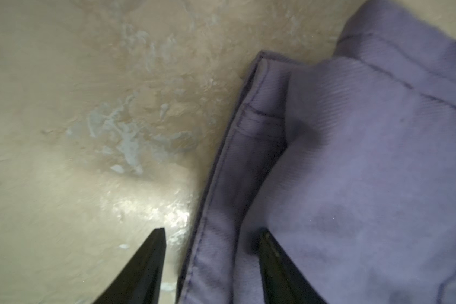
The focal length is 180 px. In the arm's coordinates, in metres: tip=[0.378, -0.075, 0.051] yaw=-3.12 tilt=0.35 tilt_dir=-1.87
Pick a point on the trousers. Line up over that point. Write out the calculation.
Trousers: pixel (355, 147)
Spot straight below the gripper: (210, 221)
Error right in the image ≈ 0.066 m
Error up in the image ≈ 0.047 m
Image right, in the arm's axes = (cos(yaw), sin(yaw)) = (cos(-3.12), sin(-3.12)) = (-1.000, -0.022)
Image up, in the arm's axes = (-sin(yaw), cos(yaw)) = (0.022, -1.000)
Move = error right · image right + error up · image up = 0.066 · (-1.000, -0.022) + 0.047 · (0.022, -1.000) = (-0.065, -0.048) m
Goal = tip + move = (0.378, -0.075) + (-0.065, -0.048) = (0.313, -0.123) m
Length of the move = √((-0.065)² + (-0.048)²) = 0.081 m
Already lined up (within 0.02 m)? 0.081 ≥ 0.02, so no
